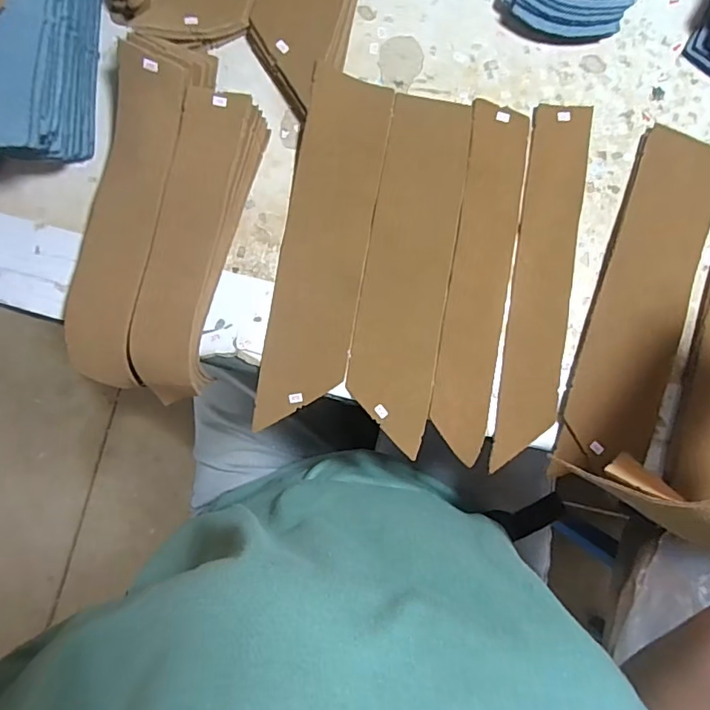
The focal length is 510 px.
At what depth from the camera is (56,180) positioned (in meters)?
0.34

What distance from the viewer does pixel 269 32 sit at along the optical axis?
331 mm

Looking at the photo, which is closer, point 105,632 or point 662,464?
point 105,632

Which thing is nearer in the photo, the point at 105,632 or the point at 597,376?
the point at 105,632

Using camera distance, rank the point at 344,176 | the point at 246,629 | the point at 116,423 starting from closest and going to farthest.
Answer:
the point at 246,629 → the point at 344,176 → the point at 116,423

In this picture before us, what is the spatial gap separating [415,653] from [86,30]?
0.39 m

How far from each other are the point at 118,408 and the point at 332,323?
1013 mm

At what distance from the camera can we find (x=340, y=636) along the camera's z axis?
18.8cm

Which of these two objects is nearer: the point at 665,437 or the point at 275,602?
the point at 275,602

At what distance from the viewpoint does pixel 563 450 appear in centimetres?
31.7

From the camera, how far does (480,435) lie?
324 millimetres

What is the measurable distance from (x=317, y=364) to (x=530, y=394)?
138mm

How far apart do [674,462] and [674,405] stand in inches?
1.43

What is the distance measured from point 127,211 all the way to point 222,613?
247 millimetres

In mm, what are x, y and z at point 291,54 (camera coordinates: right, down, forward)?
(-40, -192, 328)

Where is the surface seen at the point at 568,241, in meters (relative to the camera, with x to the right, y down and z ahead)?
(0.140, -0.074, 0.331)

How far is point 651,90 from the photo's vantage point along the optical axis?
34.0 centimetres

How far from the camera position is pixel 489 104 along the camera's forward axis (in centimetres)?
33.8

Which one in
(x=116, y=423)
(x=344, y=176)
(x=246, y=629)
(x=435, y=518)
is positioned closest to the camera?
(x=246, y=629)

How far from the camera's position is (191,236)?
12.53 inches

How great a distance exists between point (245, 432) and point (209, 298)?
0.21 m

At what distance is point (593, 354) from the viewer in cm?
32.1

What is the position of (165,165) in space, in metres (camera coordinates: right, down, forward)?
(-0.119, -0.118, 0.322)
